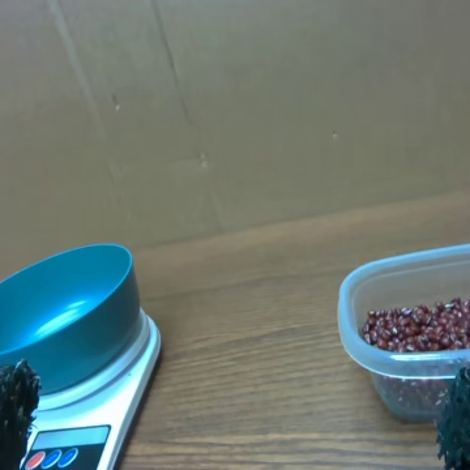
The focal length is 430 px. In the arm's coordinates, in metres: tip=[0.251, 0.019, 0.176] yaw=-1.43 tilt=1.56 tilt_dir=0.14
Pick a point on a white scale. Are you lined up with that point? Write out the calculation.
White scale: pixel (85, 415)
Where the gripper would land, going straight down: below the image
Error right in the image ~ -0.177 m
Error up in the image ~ 0.174 m
Image right, in the arm's axes = (cos(yaw), sin(yaw)) = (cos(-1.43), sin(-1.43)) = (0.140, -0.990)
Image up, in the arm's axes = (-sin(yaw), cos(yaw)) = (0.990, 0.140)
Move = error right * image right + error up * image up = -0.177 * (0.140, -0.990) + 0.174 * (0.990, 0.140) = (0.147, 0.200) m
New position = tip + move = (0.251, 0.019) + (0.147, 0.200) = (0.398, 0.219) m
Length of the move = sqrt(0.147**2 + 0.200**2) = 0.248 m
Lined up (within 0.02 m)? 0.248 >= 0.02, so no
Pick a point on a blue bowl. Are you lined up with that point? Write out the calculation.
Blue bowl: pixel (73, 289)
Where the gripper would land, going straight down: below the image
Error right in the image ~ -0.224 m
Error up in the image ~ 0.315 m
Image right, in the arm's axes = (cos(yaw), sin(yaw)) = (cos(-1.43), sin(-1.43)) = (0.140, -0.990)
Image up, in the arm's axes = (-sin(yaw), cos(yaw)) = (0.990, 0.140)
Move = error right * image right + error up * image up = -0.224 * (0.140, -0.990) + 0.315 * (0.990, 0.140) = (0.280, 0.266) m
New position = tip + move = (0.251, 0.019) + (0.280, 0.266) = (0.531, 0.285) m
Length of the move = sqrt(0.280**2 + 0.266**2) = 0.386 m
Lined up (within 0.02 m)? 0.386 >= 0.02, so no
